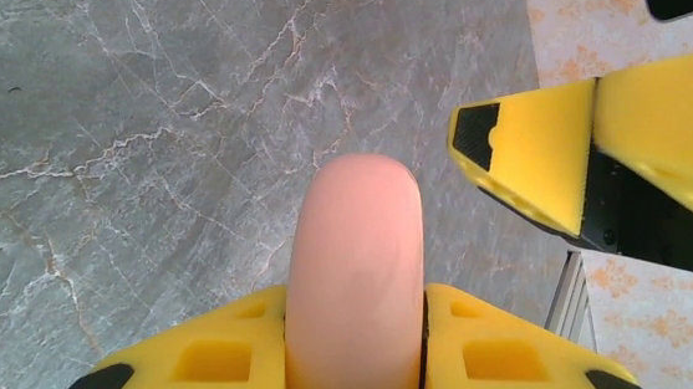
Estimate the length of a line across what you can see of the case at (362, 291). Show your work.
Actual size ≈ 1.9 cm
Endpoints: (286, 291), (423, 291)
Apparent size = 423 − 286 = 137 px
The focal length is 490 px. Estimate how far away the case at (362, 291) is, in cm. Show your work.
Distance = focal length × actual size / apparent size = 490 × 1.9 / 137 = 6.8 cm
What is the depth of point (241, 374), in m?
0.071
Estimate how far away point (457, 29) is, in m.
0.348
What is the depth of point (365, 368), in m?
0.063
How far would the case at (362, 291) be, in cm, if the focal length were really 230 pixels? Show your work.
Distance = focal length × actual size / apparent size = 230 × 1.9 / 137 = 3.2 cm
